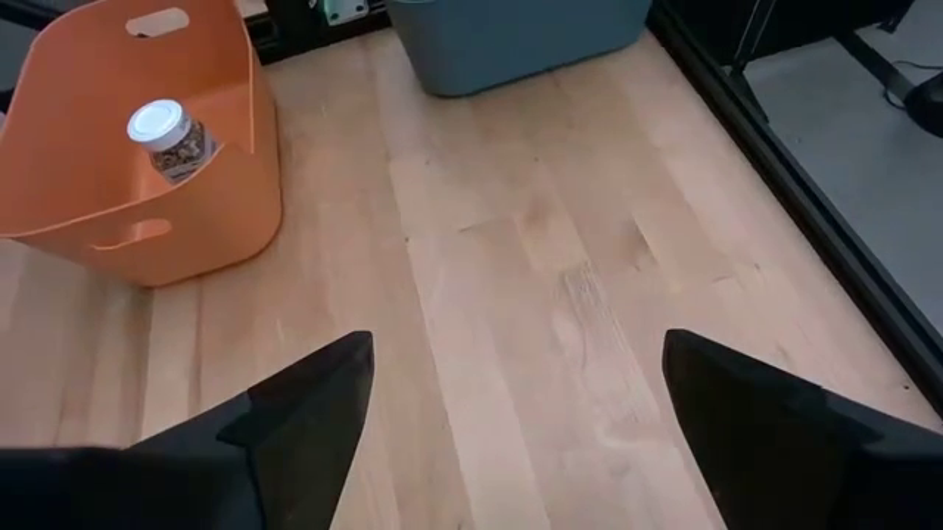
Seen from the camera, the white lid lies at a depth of 0.366m.
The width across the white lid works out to 0.044m.
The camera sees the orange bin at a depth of 0.441m.
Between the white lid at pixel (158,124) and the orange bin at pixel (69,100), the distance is 0.158m.
